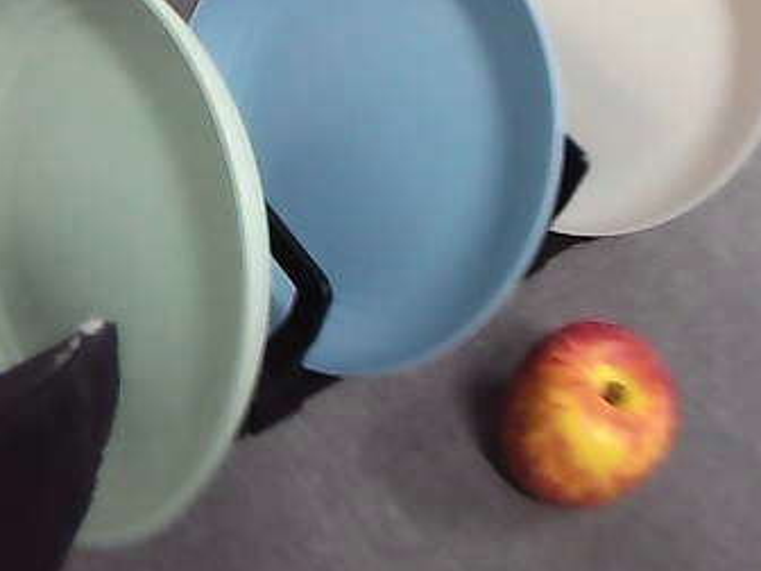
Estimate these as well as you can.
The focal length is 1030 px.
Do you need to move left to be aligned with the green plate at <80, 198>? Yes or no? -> yes
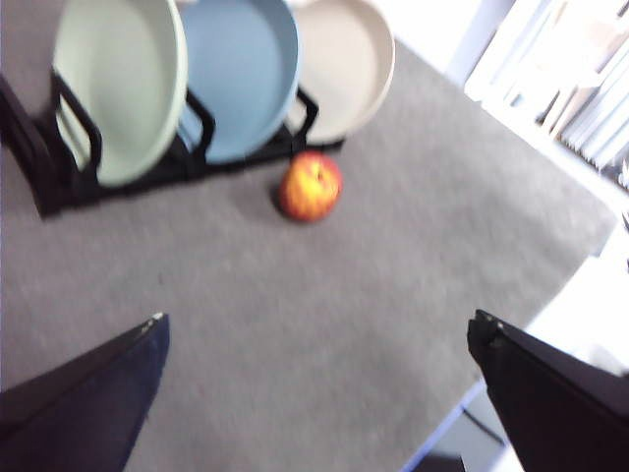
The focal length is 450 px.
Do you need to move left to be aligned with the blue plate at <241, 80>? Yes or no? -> yes
